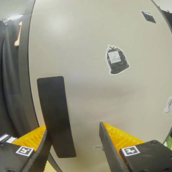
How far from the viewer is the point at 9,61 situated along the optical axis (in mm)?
525

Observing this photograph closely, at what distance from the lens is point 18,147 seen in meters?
0.06

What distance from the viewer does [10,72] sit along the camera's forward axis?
540 mm

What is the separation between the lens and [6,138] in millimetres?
315

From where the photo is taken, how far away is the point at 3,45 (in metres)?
0.51

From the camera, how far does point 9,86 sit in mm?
550
